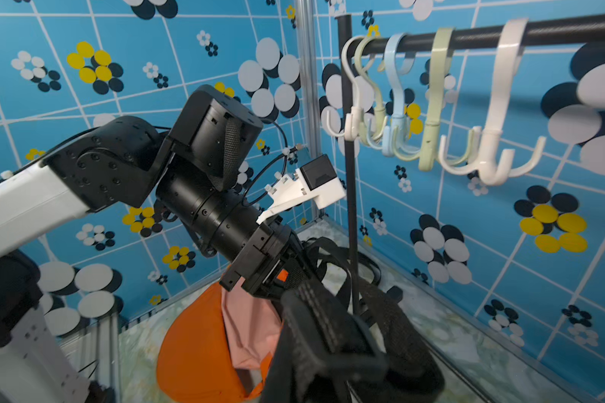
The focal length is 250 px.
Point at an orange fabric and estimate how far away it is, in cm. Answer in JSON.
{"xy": [199, 380], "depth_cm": 51.4}
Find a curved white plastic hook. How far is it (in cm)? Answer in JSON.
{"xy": [505, 73], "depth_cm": 20.7}
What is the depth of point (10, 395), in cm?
34.3
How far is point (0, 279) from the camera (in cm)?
30.9
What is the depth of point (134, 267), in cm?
72.1
